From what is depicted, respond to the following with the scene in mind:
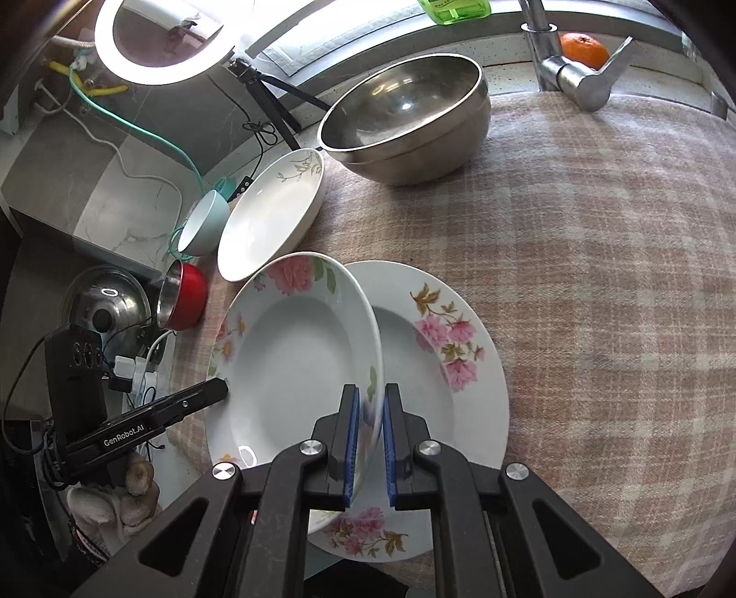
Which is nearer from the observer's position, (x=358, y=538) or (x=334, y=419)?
(x=334, y=419)

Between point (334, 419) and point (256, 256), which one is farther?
point (256, 256)

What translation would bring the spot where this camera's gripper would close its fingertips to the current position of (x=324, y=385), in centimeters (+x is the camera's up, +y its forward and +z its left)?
(-0.3, 4.0, 2.9)

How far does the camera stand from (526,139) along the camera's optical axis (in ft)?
0.57

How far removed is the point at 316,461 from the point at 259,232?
329mm

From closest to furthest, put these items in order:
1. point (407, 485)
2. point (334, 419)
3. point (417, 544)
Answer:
point (407, 485), point (334, 419), point (417, 544)

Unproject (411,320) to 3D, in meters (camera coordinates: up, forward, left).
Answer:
(0.000, 0.168, -0.025)

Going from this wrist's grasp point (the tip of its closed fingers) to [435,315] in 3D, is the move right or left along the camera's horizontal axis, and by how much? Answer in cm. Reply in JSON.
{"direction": "right", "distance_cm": 3.6}

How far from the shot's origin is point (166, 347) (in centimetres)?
52.5

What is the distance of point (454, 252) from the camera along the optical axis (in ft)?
0.61

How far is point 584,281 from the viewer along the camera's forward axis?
0.13m

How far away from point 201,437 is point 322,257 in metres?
0.32

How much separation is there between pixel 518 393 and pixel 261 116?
604 mm

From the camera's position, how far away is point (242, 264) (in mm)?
315

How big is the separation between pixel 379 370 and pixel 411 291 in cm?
6.8

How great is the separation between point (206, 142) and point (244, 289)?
1.849 feet

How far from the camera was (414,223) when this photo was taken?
0.21 meters

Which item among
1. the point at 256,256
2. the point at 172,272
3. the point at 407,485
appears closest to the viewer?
the point at 407,485

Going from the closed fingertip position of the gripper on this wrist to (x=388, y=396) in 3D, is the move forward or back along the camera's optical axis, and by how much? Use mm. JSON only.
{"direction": "back", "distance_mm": 19}

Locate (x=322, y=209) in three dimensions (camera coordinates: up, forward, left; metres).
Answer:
(0.114, 0.276, 0.049)

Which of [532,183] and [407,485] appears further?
[532,183]

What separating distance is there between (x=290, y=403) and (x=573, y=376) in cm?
17.8

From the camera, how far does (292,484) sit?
0.206 feet

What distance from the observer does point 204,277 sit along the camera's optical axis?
1.230 ft

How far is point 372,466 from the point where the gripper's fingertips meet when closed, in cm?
6.0

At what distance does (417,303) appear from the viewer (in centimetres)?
16.6

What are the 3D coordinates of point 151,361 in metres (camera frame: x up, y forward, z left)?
(-0.102, 0.540, 0.532)
